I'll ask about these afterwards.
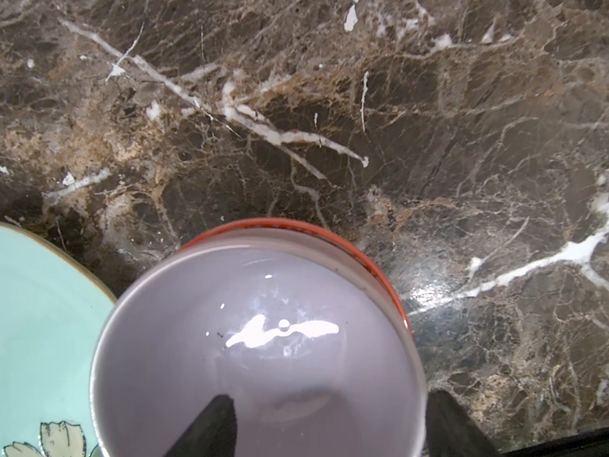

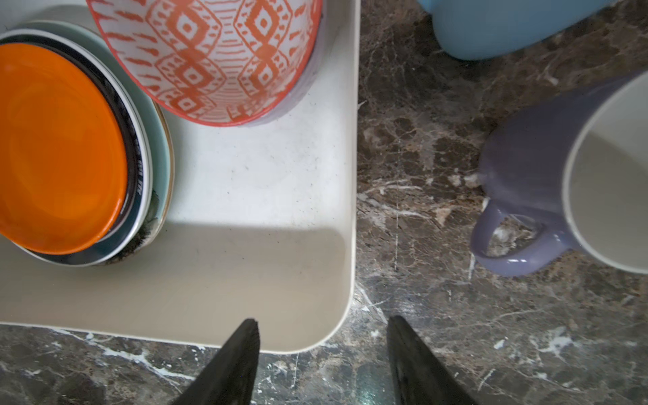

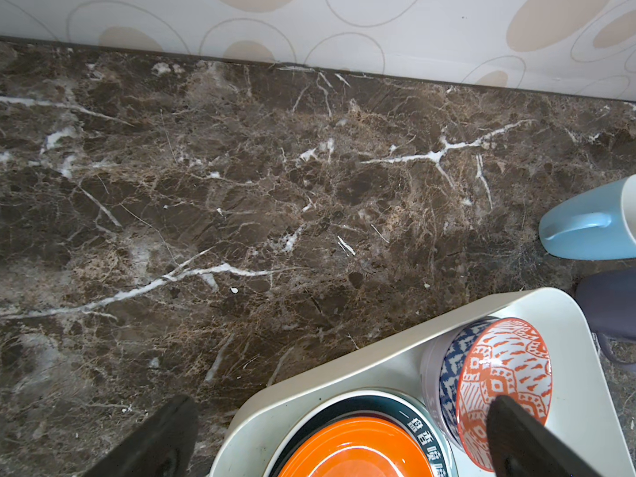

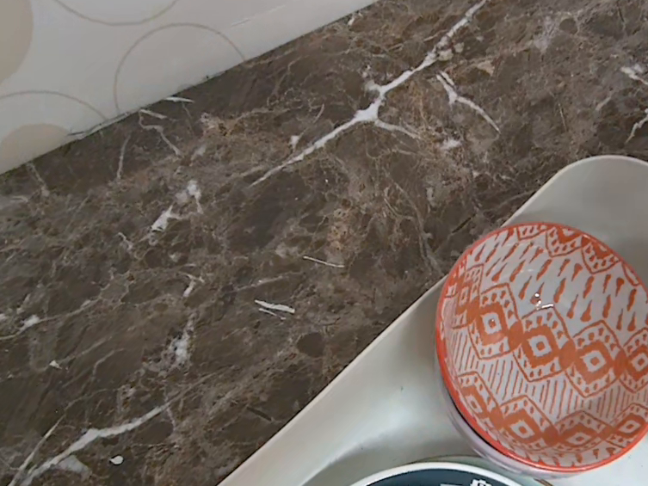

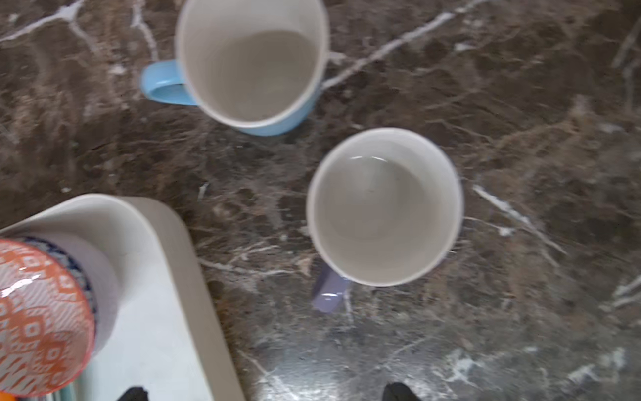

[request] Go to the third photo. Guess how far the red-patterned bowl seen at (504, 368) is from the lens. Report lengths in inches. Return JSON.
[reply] {"value_in": 11.0}
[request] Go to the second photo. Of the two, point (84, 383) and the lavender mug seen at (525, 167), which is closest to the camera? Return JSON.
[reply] {"value": "lavender mug seen at (525, 167)"}
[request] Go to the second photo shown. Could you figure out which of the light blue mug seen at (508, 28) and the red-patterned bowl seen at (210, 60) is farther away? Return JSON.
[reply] {"value": "red-patterned bowl"}
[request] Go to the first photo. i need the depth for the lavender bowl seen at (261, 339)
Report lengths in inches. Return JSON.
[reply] {"value_in": 6.0}
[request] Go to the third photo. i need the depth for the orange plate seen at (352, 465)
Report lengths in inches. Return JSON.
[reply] {"value_in": 9.4}
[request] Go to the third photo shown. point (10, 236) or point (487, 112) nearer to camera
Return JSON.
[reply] {"value": "point (10, 236)"}
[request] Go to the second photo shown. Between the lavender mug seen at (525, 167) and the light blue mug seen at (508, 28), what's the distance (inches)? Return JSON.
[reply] {"value_in": 2.6}
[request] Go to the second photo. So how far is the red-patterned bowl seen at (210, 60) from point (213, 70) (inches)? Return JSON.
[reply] {"value_in": 0.3}
